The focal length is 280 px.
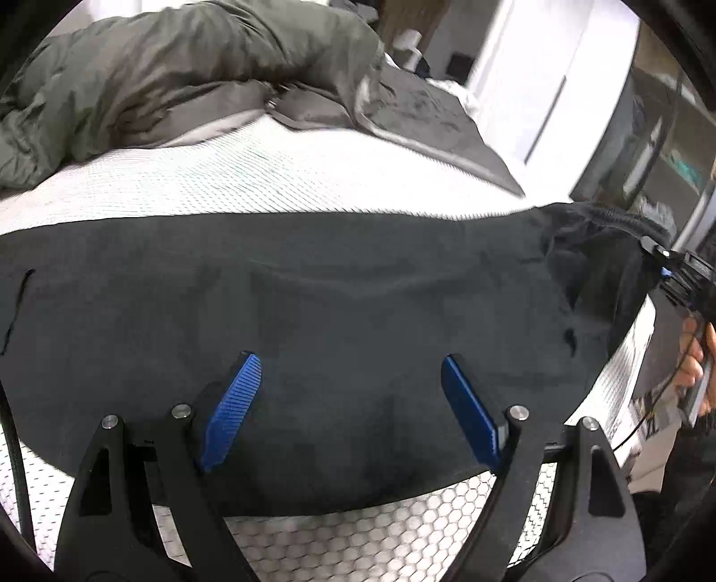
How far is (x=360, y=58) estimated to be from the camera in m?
0.59

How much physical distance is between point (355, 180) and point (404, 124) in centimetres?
37.4

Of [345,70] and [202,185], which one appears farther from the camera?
[345,70]

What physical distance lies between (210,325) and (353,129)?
0.65 m

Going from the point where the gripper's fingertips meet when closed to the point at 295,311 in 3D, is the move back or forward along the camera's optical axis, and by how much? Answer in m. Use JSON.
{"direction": "forward", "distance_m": 0.082}

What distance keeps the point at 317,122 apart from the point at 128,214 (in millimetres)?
493

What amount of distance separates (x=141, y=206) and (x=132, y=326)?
0.733 ft

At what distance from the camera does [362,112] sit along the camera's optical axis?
2.129ft

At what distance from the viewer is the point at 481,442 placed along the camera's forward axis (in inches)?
2.75

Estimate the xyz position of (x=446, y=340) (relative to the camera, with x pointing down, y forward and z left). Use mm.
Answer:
(45, 212, -79)

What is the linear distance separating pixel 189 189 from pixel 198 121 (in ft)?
0.83

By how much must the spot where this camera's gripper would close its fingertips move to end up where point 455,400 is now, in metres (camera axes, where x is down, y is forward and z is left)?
(0.010, -0.035, -0.041)

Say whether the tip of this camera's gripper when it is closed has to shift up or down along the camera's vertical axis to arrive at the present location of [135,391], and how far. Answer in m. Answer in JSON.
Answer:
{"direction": "down", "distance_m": 0.040}

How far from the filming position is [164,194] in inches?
12.77

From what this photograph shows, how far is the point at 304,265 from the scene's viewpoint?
24.5 cm

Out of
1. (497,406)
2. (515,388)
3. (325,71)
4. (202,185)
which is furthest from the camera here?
(325,71)

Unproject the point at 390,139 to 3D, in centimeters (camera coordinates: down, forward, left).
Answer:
(-36.7, 62.7, -10.3)

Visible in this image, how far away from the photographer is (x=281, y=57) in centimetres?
52.4

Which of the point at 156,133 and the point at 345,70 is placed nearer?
the point at 156,133

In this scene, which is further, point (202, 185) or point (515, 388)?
point (202, 185)

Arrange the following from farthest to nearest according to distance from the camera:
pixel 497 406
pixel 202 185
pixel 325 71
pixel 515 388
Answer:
1. pixel 325 71
2. pixel 202 185
3. pixel 515 388
4. pixel 497 406

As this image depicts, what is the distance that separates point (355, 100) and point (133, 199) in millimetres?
611

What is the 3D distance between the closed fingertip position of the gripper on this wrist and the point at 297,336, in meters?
0.08

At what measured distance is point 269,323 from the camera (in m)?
0.20

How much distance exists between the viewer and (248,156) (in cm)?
44.4

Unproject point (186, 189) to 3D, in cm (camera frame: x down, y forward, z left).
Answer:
(-14.1, 34.1, 24.2)

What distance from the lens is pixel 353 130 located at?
646 mm
